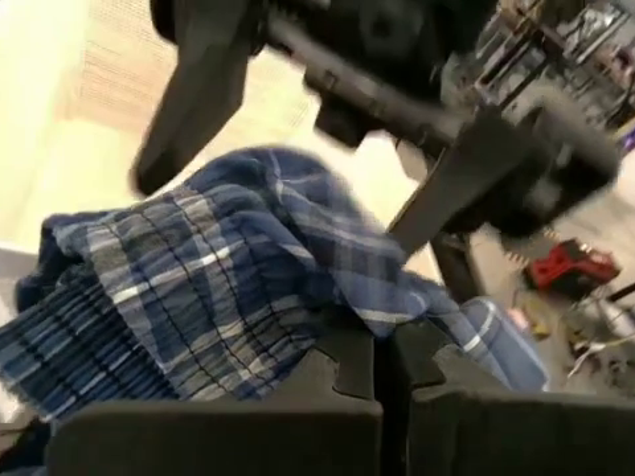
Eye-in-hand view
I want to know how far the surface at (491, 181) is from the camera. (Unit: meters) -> 0.143 meters
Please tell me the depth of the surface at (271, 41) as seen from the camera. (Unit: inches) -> 6.2 inches
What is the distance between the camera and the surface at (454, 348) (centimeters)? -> 7.4 centimeters
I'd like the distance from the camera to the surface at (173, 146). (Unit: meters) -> 0.140 meters
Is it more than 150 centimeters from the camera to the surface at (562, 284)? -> Yes
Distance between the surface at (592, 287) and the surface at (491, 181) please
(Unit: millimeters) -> 3262 millimeters
